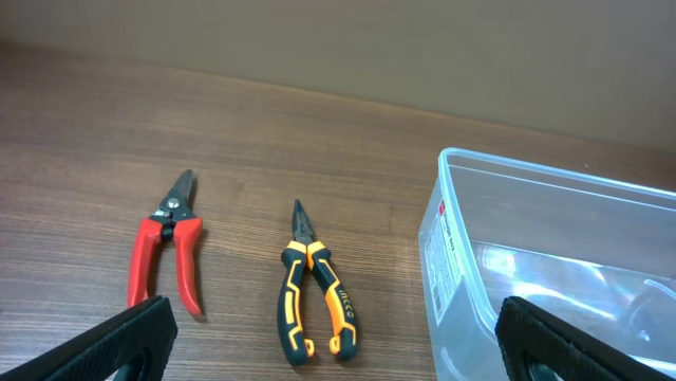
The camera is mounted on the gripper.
> how far away is pixel 655,50 from the camera in this shot
A. 28 centimeters
B. 55 centimeters
C. 15 centimeters
D. 106 centimeters
B. 55 centimeters
> Where along the depth axis is pixel 540,355, counting from the camera?
A. 8 centimeters
B. 14 centimeters
A. 8 centimeters
> How far is pixel 557,217 from me, looking through this camera?
A. 33 centimeters
B. 50 centimeters
A. 33 centimeters
